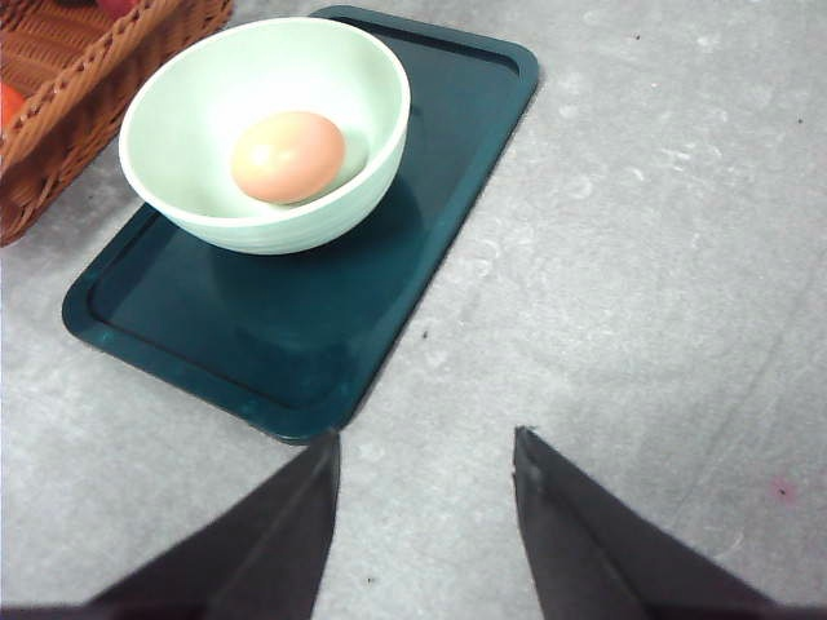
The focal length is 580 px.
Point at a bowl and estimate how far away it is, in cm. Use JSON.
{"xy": [251, 71], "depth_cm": 30.5}
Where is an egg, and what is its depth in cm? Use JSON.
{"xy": [288, 155], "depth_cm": 28.4}
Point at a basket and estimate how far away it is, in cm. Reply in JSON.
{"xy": [79, 63], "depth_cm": 28.7}
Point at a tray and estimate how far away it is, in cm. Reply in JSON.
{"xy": [279, 339], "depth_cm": 27.6}
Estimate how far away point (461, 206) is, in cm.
30.2
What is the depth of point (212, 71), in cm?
29.6
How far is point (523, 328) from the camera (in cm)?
27.3
